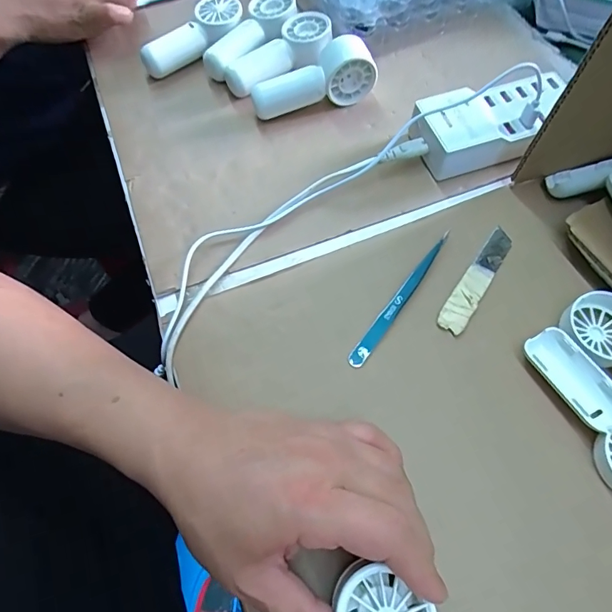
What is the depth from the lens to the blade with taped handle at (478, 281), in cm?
31.3
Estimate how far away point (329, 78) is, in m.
0.372
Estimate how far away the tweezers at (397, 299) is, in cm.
30.7
